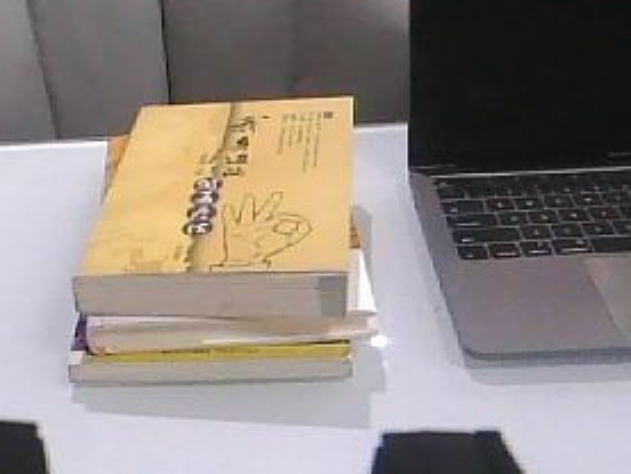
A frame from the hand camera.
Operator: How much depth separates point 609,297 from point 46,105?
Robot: 42.1 centimeters
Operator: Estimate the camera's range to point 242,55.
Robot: 112.3 centimeters
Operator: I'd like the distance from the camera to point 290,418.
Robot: 57.8 centimeters
